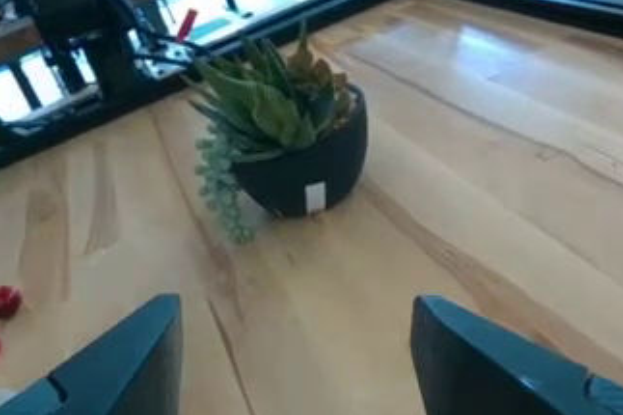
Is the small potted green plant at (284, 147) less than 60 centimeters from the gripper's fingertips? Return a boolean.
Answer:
true
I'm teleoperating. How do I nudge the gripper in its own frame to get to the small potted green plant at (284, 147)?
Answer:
0.6 centimeters to the right, then 3.5 centimeters down, then 26.4 centimeters forward
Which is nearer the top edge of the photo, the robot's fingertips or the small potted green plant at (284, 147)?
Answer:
the small potted green plant at (284, 147)
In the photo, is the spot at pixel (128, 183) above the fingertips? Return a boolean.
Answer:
true
